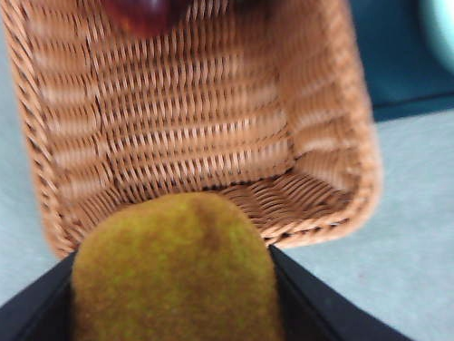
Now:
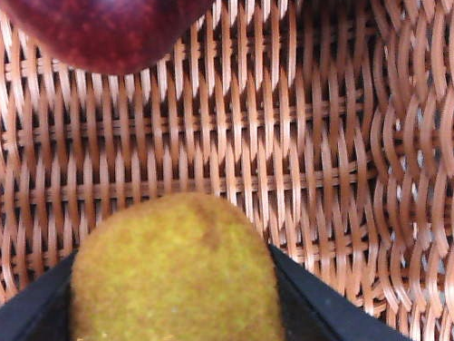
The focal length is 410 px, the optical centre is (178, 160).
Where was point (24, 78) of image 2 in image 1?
[111, 51]
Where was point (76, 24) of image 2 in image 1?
[144, 16]
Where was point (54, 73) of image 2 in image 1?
[125, 48]
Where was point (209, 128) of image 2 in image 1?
[201, 63]
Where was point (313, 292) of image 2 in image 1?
on the gripper
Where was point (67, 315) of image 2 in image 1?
on the gripper
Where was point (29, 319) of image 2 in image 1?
on the gripper
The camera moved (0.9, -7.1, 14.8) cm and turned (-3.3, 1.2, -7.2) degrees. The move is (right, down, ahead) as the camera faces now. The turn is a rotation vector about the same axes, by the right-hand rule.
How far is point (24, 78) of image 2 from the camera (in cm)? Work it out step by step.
In image 1: (111, 51)
Lens distortion: small
Without the rotation = (111, 51) rotated by (3.3, -1.2, 7.2) degrees = (117, 17)
Shift in x = 117 - 24 = 93 px
Pixels from centre = 117 - 178 = -61 px
Depth = (focal length * move right - pixels from centre * move ahead) / shift = (410 * 0.9 - (-61) * 14.8) / 93 = (369 - (-902.8)) / 93 = 1271.8 / 93 = 13.7 cm
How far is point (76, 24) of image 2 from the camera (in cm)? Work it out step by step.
In image 1: (144, 16)
Lens distortion: small
Without the rotation = (144, 16) rotated by (3.3, -1.2, 7.2) degrees = (155, -15)
Shift in x = 155 - 76 = 79 px
Pixels from centre = 155 - 178 = -23 px
Depth = (focal length * move right - pixels from centre * move ahead) / shift = (410 * 0.9 - (-23) * 14.8) / 79 = (369 - (-340.4)) / 79 = 709.4 / 79 = 9.0 cm
